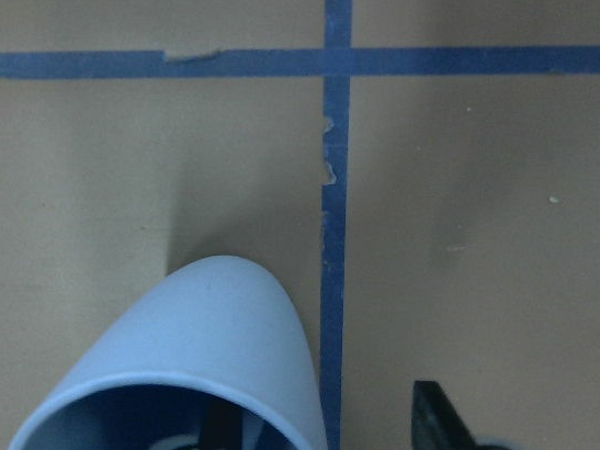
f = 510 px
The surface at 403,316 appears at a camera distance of 22.1 centimeters.
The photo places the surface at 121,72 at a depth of 19.0 centimeters.
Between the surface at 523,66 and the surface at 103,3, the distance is 15.6 centimeters.
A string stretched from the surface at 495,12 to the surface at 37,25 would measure 16.7 centimeters.
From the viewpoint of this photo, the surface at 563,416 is 23.7 centimeters away.
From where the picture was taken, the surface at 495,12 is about 18.5 centimeters away.
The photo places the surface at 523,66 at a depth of 19.1 centimeters.
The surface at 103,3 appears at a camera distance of 18.3 centimeters.
